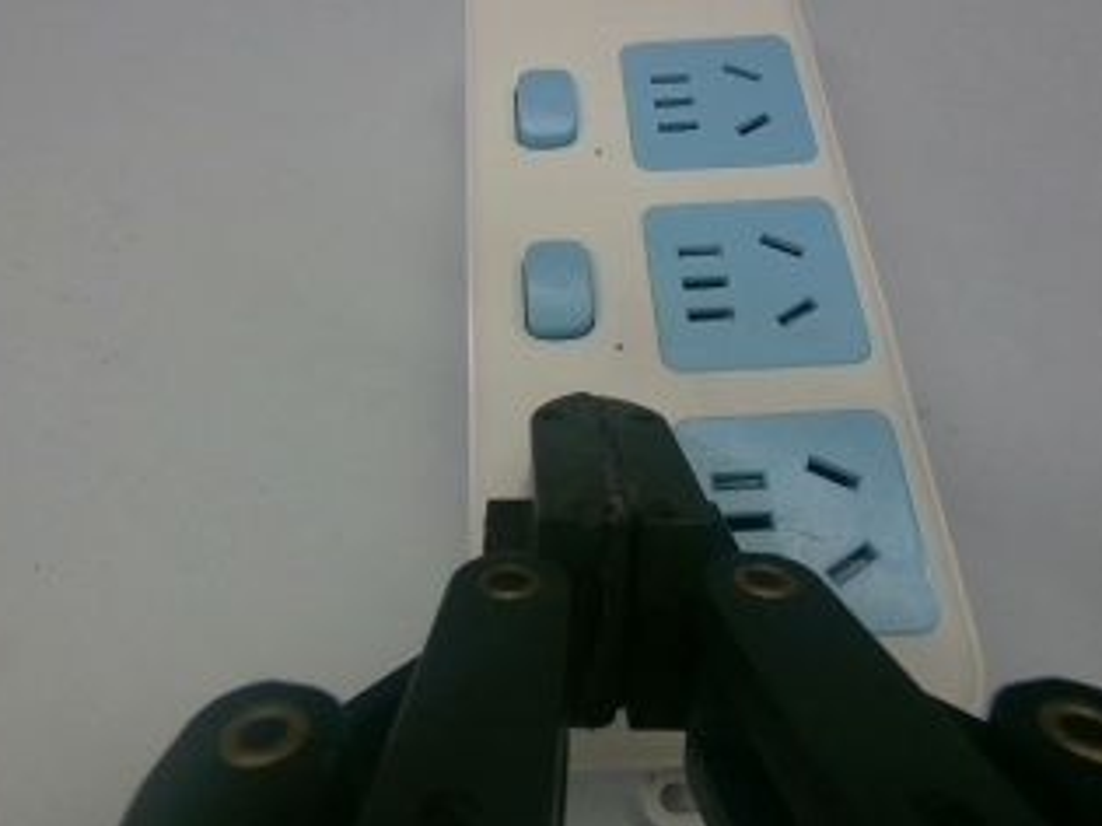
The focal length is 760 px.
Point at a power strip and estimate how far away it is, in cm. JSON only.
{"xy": [676, 288], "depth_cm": 12.9}
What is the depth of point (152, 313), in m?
0.17
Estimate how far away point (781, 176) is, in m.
0.14
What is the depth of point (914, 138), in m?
0.18
